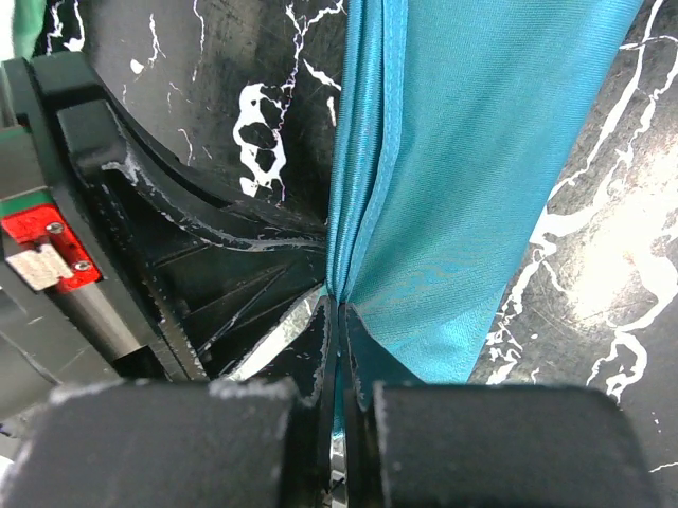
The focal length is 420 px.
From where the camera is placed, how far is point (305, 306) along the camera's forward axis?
0.704ft

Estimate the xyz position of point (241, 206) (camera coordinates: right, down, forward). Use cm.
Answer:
(-3.4, -1.7, 13.8)

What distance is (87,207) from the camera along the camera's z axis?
0.270ft

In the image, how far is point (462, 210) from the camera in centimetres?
15.7

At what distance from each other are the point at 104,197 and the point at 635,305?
0.194m

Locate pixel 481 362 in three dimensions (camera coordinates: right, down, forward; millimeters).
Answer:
(68, 51, 202)

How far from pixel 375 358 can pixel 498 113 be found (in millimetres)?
103

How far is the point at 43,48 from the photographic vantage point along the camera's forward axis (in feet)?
0.617

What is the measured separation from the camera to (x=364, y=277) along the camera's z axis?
0.547 feet

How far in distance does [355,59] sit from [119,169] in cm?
9.0

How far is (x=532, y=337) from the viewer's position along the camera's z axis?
189 millimetres

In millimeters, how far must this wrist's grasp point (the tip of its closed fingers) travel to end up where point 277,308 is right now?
29

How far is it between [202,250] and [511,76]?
0.118 m

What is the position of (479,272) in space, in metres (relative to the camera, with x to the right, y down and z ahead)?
(0.054, 0.006, 0.164)

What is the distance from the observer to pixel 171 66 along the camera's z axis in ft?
0.581

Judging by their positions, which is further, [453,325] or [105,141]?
[453,325]

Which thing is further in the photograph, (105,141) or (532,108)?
(532,108)

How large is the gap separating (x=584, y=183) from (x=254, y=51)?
0.138 meters

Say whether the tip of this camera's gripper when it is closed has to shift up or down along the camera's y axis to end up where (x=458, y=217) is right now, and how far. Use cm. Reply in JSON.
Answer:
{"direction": "up", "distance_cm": 3.5}

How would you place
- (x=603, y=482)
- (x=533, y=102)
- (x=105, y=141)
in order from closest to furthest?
1. (x=603, y=482)
2. (x=105, y=141)
3. (x=533, y=102)

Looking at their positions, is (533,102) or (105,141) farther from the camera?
(533,102)

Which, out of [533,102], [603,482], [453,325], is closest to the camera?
[603,482]

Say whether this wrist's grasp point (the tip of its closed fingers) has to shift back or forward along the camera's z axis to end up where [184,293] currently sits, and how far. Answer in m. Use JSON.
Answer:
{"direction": "back", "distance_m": 0.020}

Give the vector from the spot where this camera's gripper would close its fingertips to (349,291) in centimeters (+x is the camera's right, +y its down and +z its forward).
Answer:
(0.4, -0.7, 0.2)

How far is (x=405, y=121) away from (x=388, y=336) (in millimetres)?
86

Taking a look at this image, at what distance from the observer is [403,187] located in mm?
158

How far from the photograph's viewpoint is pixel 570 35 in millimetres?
133
